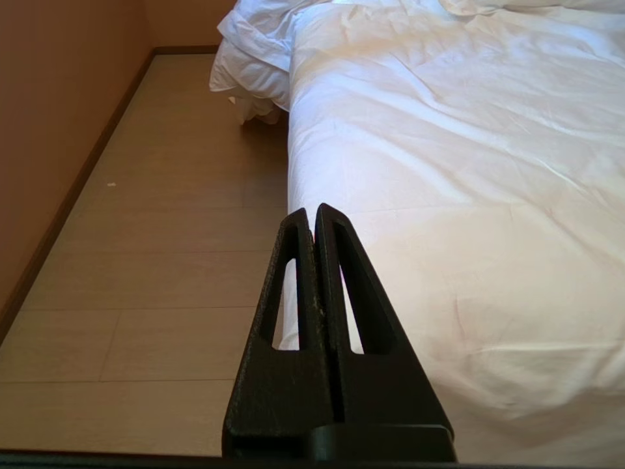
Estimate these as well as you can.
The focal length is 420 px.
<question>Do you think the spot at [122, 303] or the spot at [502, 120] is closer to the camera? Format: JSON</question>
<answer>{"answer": "spot at [502, 120]"}</answer>
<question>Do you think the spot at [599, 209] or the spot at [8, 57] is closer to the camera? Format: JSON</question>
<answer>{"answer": "spot at [599, 209]"}</answer>
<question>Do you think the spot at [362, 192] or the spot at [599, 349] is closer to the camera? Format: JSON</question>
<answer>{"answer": "spot at [599, 349]"}</answer>
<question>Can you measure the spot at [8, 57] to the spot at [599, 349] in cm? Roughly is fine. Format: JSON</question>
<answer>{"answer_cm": 133}</answer>
